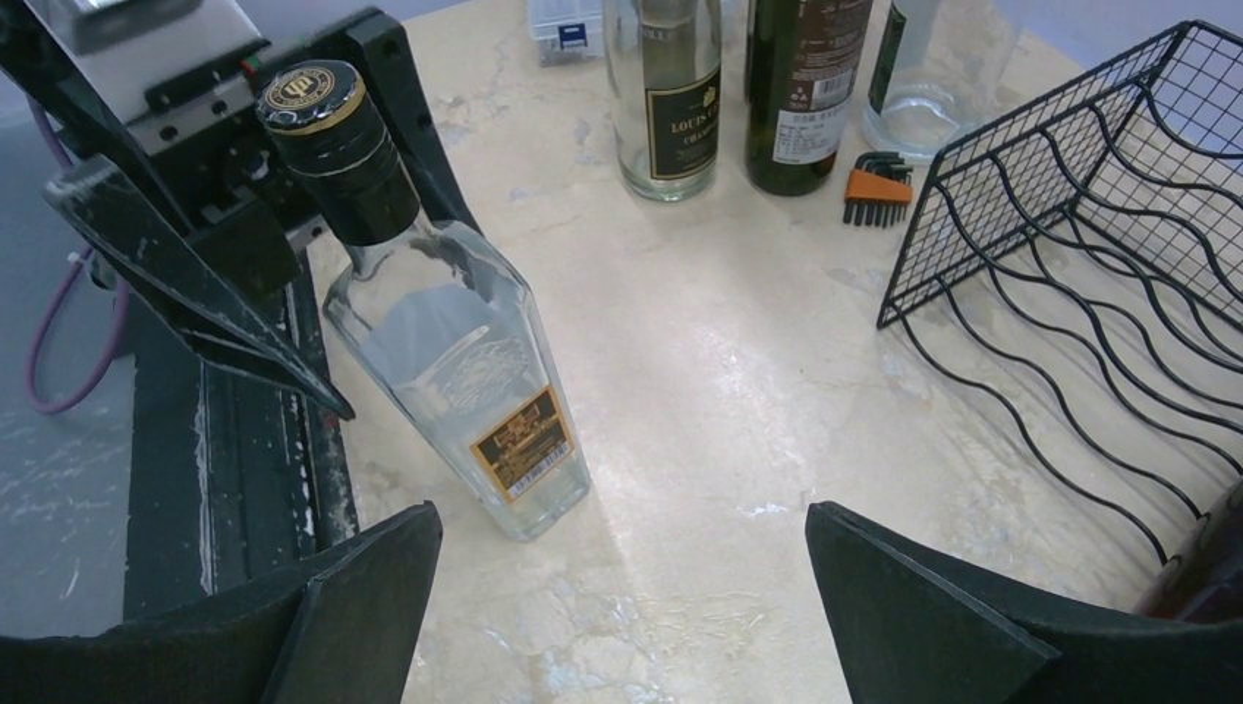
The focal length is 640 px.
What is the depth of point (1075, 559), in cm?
34.9
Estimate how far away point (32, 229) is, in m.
0.561
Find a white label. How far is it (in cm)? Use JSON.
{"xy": [809, 131], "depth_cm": 45.9}
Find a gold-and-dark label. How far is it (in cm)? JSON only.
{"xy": [683, 109], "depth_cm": 44.7}
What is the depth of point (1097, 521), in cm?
35.9
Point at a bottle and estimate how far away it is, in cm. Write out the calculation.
Location: (428, 307)
Opposite edges: (350, 352), (487, 241)
Apparent size = √((487 − 350)² + (352 − 241)²) = 176 px
Actual size ≈ 6.3 cm
Distance = focal length × actual size ÷ apparent size = 640 × 6.3 ÷ 176 = 22.9 cm
